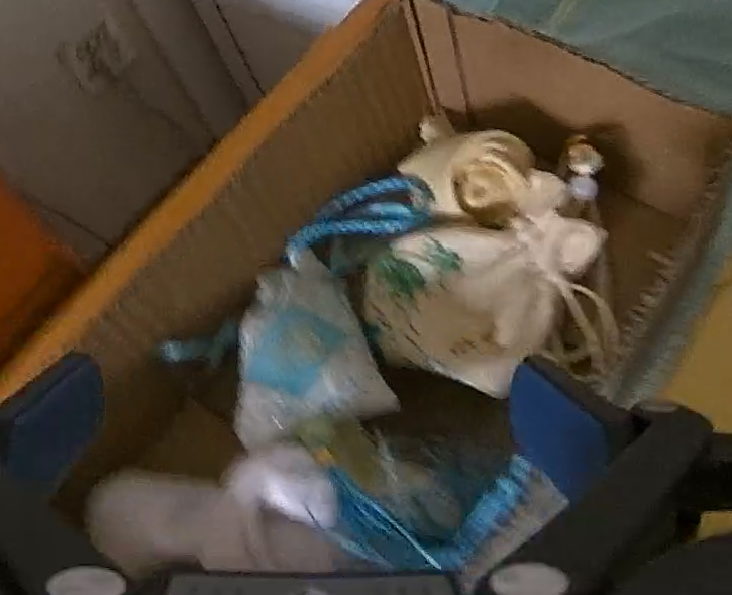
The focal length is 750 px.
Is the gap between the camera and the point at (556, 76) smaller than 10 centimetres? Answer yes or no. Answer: No.
